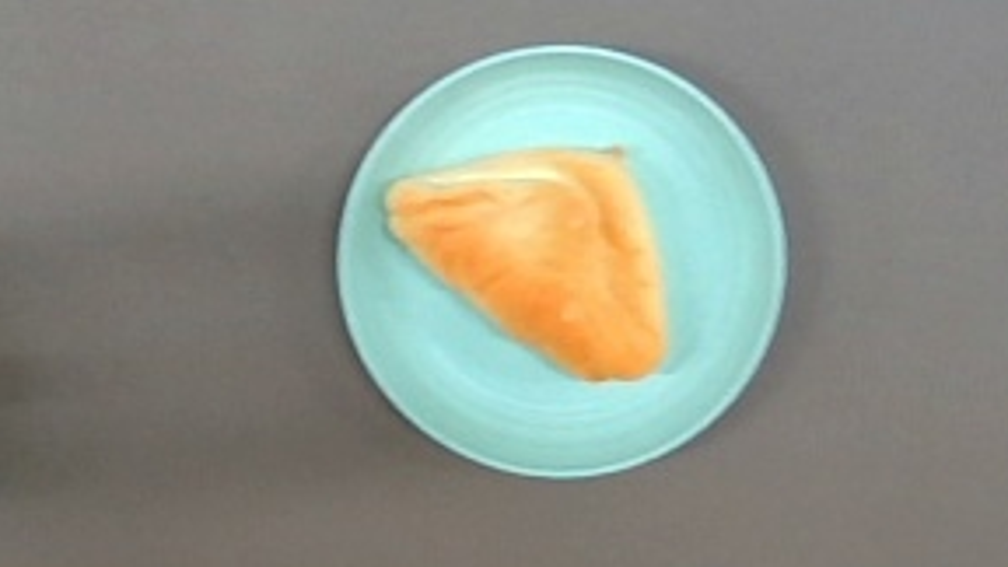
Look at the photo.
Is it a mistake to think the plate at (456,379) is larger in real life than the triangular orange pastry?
No
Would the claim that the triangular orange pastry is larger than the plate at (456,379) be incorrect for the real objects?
Yes
